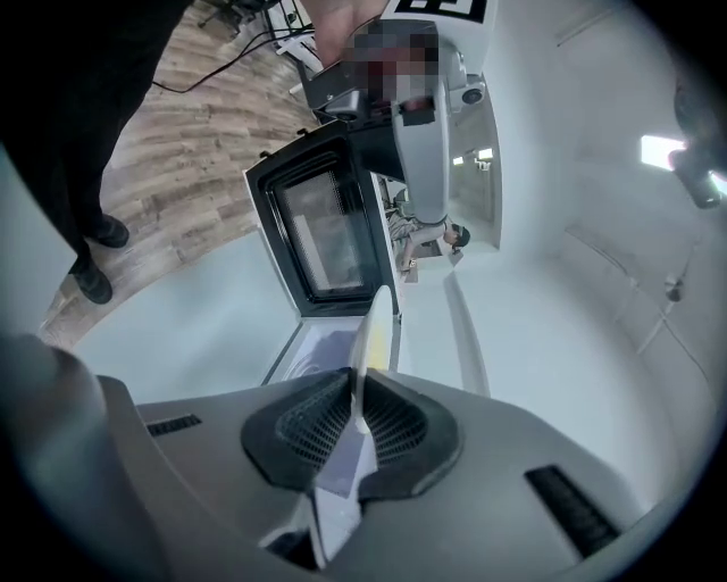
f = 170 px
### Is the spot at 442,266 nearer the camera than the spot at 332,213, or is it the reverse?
spot at 332,213

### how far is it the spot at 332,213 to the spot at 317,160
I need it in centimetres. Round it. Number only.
9

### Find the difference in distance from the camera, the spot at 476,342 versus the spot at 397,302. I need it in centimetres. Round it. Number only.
96

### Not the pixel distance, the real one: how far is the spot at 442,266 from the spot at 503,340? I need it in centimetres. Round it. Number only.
137

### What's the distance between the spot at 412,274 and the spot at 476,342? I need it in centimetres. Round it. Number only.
120

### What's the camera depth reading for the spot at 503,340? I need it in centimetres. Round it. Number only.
115

